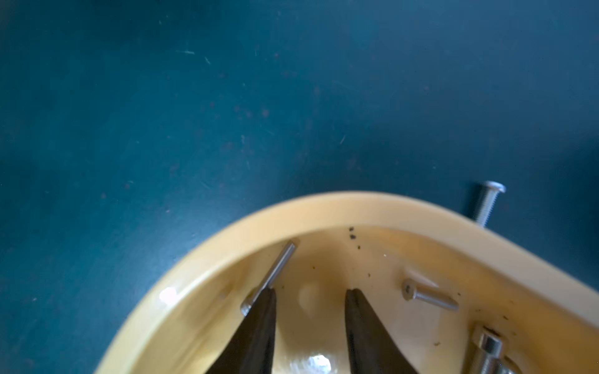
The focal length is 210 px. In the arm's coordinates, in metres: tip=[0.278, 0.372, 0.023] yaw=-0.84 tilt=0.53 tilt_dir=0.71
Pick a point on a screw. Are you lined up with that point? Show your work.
Screw: at (412, 290)
Where the gripper would land: (305, 299)
Error right in the picture ≈ 0.050 m
Error up in the picture ≈ 0.005 m
Picture right, in the arm's axes = (cos(yaw), sin(yaw)) = (cos(-0.84), sin(-0.84)) = (0.667, -0.745)
Picture up, in the arm's axes = (-sin(yaw), cos(yaw)) = (0.745, 0.667)
Move = error right * picture right + error up * picture up = 0.050 * (0.667, -0.745) + 0.005 * (0.745, 0.667) = (0.037, -0.034) m
Target = tip + move = (0.278, 0.372) + (0.037, -0.034) = (0.315, 0.338) m
Length of the move = sqrt(0.037^2 + (-0.034)^2) = 0.050 m
Lined up (within 0.02 m)? 0.050 >= 0.02, so no
